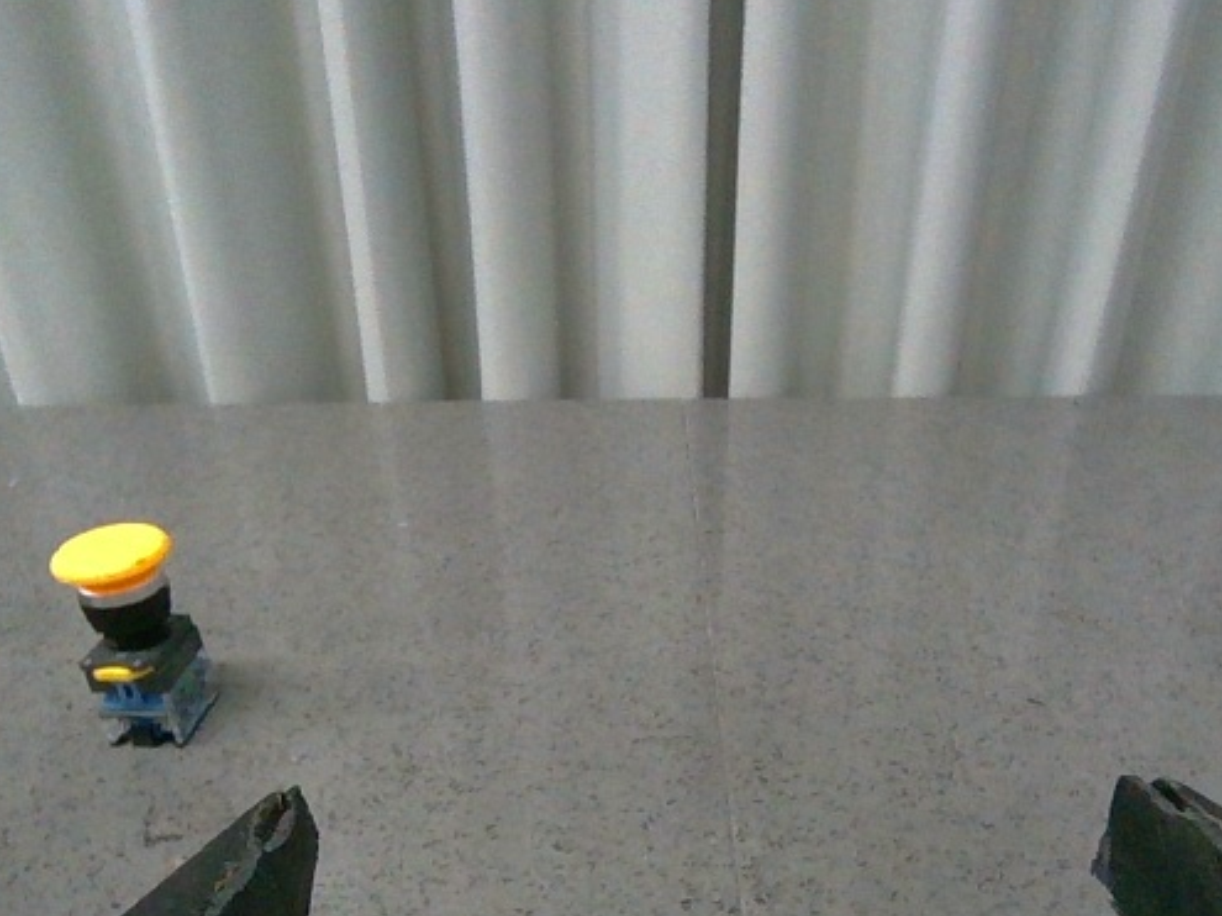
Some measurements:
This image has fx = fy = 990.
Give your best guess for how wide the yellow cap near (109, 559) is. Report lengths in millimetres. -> Roughly 36 millimetres.
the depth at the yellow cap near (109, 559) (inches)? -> Roughly 13.2 inches.
